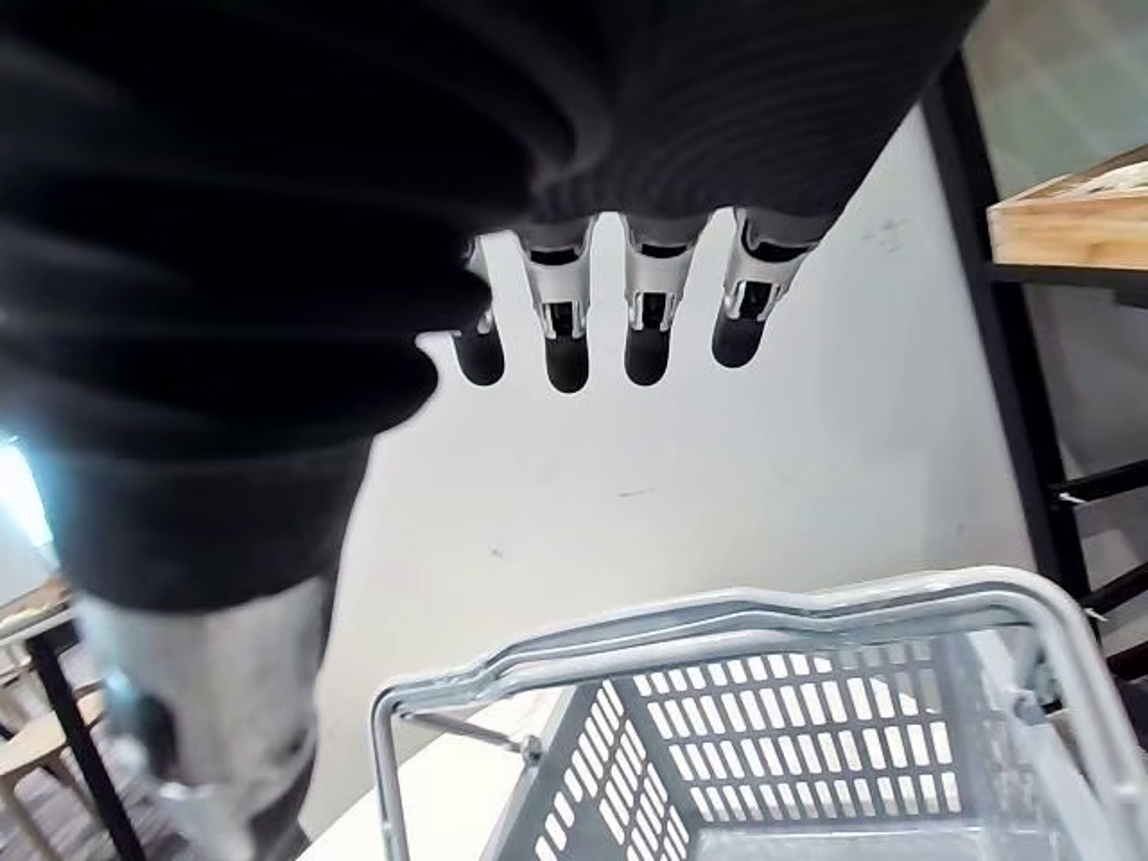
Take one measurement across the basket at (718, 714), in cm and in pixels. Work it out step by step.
Physical size ≈ 26.4 cm
Edge pixels: (373, 714), (1121, 714)
Apparent size = 1121 − 373 = 748 px
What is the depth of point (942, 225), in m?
0.602
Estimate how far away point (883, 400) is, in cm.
65.7
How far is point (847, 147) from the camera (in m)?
0.070
